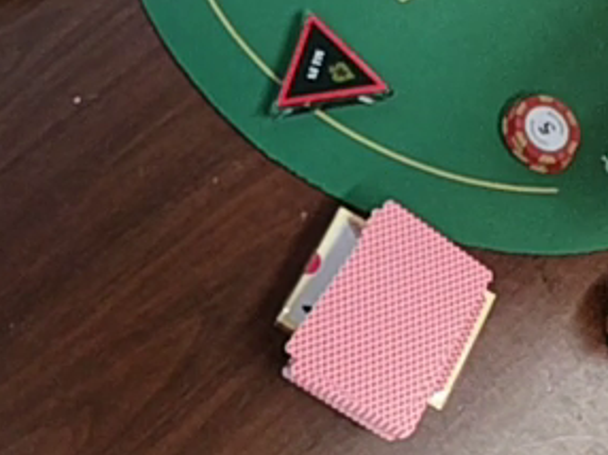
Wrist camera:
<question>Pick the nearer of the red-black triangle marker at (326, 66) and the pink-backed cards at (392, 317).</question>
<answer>The pink-backed cards</answer>
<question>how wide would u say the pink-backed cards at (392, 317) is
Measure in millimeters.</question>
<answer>About 71 millimetres</answer>
